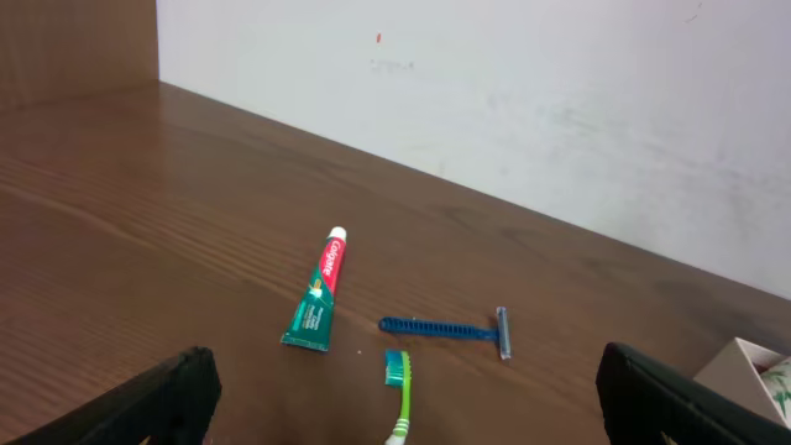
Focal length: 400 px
1. How far does the blue ribbed handle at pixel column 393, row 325 sit from the gripper fingertips?
24.1 cm
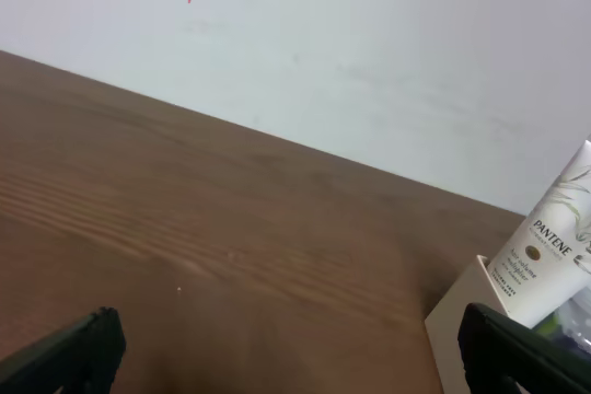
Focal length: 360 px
2. How far does the Pantene tube sit from the gripper fingertips?
24.5 cm
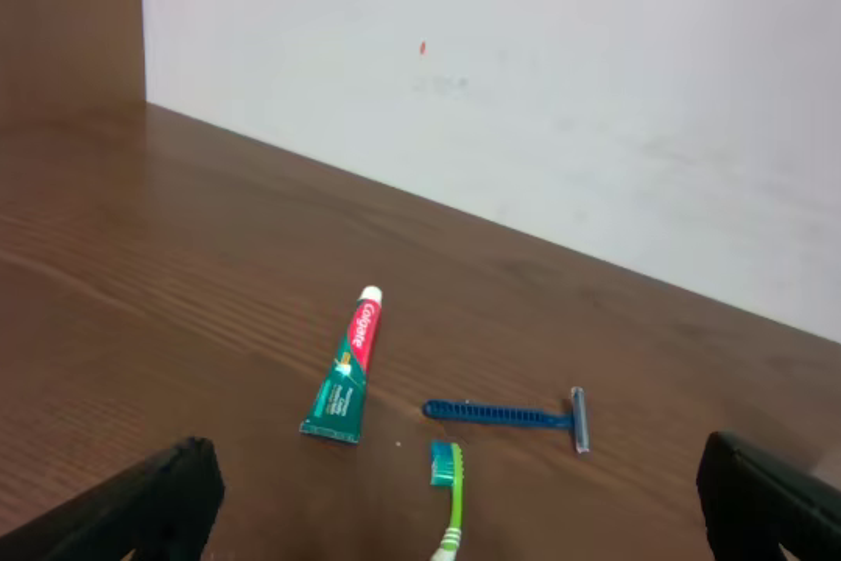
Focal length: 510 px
3. How far does the blue ribbed handle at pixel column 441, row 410 sit from the gripper fingertips?
24.1 cm
